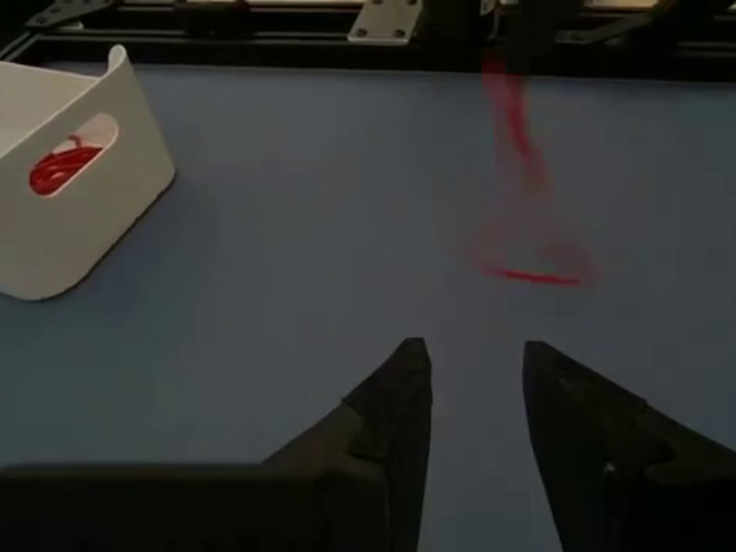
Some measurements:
1. how far is the white basket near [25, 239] in front of gripper along the direction its pointing
A. 26.3 centimeters B. 13.6 centimeters C. 7.0 centimeters D. 50.9 centimeters
B
2. How big is the sideways gap from the hand to the white basket, and which way?
A. 21.2 centimeters to the right B. 21.2 centimeters to the left
B
